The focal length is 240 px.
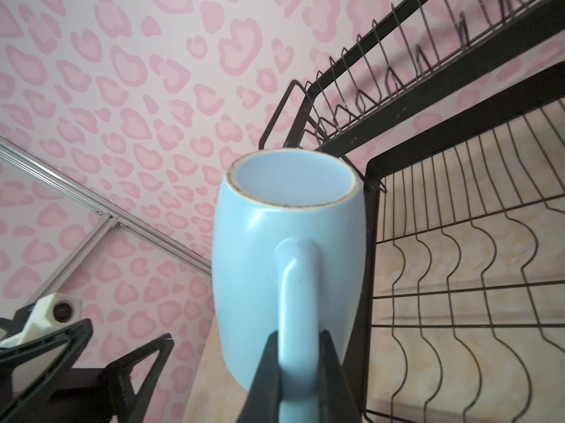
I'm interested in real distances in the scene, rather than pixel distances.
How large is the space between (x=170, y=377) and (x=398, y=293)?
0.675 meters

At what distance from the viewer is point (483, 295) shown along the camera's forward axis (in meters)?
0.247

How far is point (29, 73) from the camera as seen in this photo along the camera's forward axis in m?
0.536

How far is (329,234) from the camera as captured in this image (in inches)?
3.39

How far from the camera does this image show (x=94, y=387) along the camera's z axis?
0.237 metres

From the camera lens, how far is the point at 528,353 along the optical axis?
201 millimetres

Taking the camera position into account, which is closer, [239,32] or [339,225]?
[339,225]

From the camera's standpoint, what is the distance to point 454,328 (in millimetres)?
253

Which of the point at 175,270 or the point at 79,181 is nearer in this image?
the point at 79,181

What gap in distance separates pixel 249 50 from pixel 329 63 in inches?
6.02

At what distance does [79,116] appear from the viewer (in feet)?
1.915

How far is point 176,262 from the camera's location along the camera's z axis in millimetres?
832

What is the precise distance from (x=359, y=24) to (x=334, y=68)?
0.127m

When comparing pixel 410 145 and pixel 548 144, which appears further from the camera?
pixel 410 145

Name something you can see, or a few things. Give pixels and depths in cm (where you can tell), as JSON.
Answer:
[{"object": "black wire dish rack", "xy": [491, 256]}, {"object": "light blue mug", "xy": [282, 248], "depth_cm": 8.2}]

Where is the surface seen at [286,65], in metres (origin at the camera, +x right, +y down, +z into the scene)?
(0.009, -0.261, 0.456)

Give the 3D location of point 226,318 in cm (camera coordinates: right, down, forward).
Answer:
(-2.3, 4.2, 10.1)

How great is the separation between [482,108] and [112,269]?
910 mm
